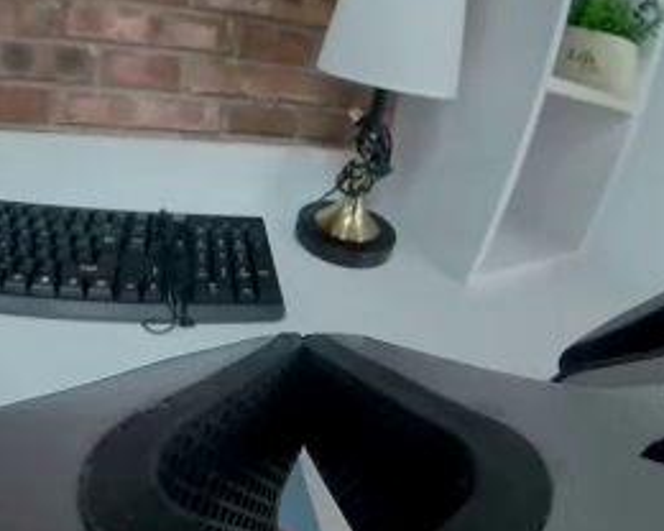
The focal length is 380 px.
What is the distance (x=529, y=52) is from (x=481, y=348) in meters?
0.306

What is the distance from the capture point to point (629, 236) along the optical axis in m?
0.556

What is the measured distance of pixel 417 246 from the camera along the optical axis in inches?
20.91

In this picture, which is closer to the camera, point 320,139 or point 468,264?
point 468,264

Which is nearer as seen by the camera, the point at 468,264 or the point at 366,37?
the point at 366,37

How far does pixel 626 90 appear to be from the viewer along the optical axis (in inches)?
16.93

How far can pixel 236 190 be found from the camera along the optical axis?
50.5cm

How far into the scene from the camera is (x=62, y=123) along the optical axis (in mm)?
422

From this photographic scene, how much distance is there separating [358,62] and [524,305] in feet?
1.150

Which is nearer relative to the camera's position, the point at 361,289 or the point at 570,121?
the point at 361,289

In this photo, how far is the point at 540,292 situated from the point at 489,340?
152 millimetres

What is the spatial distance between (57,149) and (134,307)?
0.245m

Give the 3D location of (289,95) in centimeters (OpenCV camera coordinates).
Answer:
(-6.2, -25.3, 53.8)

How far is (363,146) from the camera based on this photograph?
428 mm

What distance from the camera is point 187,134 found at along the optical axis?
1.659 feet

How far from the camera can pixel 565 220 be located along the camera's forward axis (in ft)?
2.009

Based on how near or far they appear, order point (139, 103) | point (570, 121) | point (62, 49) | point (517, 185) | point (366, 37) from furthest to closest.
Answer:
1. point (517, 185)
2. point (570, 121)
3. point (139, 103)
4. point (62, 49)
5. point (366, 37)

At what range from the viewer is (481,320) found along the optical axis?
42.9 centimetres

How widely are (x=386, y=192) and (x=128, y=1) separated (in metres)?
0.460

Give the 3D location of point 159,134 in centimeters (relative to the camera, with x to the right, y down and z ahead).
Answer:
(-24.4, -17.6, 48.8)

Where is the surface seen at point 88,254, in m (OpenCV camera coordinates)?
(-0.215, 0.000, 0.311)

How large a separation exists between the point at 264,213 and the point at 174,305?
0.228m

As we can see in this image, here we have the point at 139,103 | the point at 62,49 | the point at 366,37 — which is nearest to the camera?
the point at 366,37
